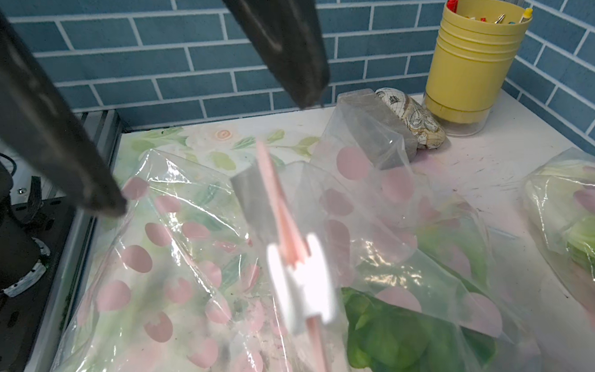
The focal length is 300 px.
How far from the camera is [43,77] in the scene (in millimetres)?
66

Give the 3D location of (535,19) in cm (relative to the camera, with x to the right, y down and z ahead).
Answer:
(42.8, -27.6, 53.5)

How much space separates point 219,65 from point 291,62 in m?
0.515

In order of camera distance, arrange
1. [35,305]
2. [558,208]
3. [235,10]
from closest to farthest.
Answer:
[235,10]
[558,208]
[35,305]

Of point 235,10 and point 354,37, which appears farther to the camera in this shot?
point 354,37

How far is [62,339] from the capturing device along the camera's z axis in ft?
0.948

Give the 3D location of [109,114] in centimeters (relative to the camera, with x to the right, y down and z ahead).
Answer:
(-31.0, -10.6, 55.6)

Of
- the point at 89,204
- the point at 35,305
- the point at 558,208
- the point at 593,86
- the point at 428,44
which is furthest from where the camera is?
the point at 428,44

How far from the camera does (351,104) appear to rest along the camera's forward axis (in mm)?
492

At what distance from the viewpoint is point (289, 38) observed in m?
0.074

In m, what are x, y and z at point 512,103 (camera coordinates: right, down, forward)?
(0.420, -0.149, 0.570)

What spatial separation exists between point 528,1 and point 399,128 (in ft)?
1.191

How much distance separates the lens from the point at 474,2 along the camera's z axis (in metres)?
0.468

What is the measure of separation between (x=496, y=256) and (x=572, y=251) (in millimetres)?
72

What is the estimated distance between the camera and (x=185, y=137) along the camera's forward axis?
508mm

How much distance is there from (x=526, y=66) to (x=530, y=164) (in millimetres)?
232

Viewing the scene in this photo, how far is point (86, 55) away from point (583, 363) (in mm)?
718

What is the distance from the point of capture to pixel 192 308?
282 mm

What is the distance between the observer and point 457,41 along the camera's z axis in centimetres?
41.8

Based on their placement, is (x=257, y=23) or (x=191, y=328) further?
(x=191, y=328)

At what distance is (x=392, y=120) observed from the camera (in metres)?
0.463

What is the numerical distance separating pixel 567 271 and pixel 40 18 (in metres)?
0.727

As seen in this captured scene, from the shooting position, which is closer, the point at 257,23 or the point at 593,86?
the point at 257,23
